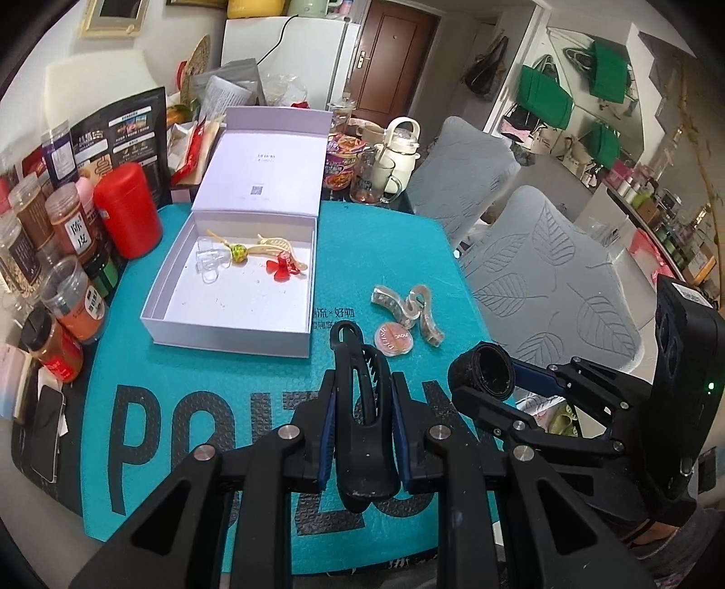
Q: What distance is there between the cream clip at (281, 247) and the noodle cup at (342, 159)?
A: 26.8 cm
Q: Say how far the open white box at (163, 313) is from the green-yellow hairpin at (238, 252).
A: 15.0 cm
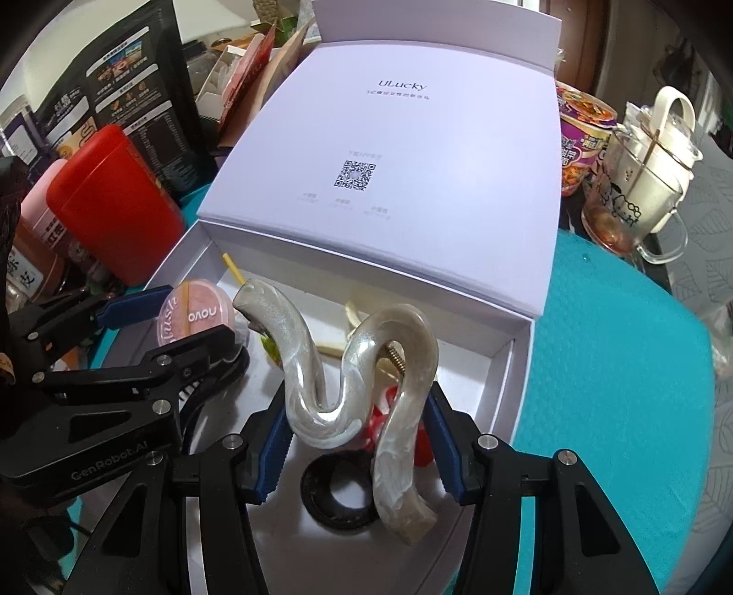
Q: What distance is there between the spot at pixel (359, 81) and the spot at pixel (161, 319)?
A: 21.3 cm
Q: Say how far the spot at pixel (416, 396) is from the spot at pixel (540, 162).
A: 14.1 cm
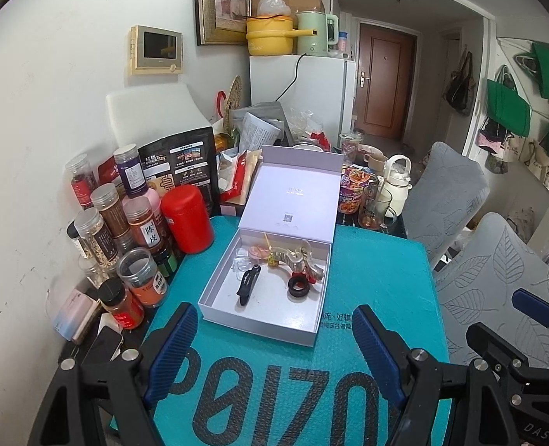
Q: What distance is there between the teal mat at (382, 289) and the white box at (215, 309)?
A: 36.0 cm
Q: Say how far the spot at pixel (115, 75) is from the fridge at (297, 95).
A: 83.5 cm
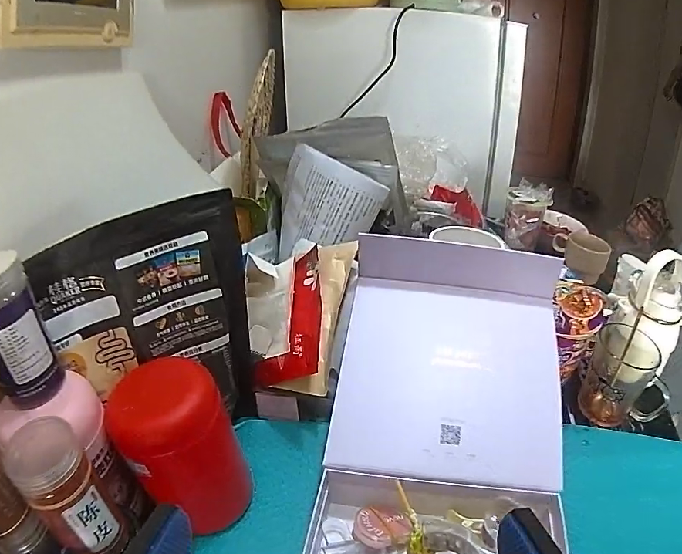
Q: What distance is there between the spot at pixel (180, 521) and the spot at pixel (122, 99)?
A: 58.3 cm
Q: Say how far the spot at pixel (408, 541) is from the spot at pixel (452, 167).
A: 59.0 cm
